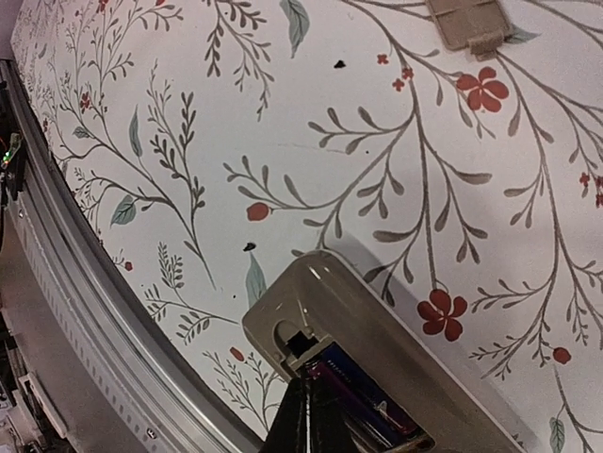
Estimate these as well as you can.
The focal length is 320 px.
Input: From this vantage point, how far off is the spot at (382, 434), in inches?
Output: Roughly 3.6 inches.
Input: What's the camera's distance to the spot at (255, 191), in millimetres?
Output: It's about 123 millimetres away.
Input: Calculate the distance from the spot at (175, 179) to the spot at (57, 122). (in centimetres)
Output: ~16.9 centimetres
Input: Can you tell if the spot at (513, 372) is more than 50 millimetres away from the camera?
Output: Yes
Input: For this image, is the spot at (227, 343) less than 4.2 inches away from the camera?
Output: No
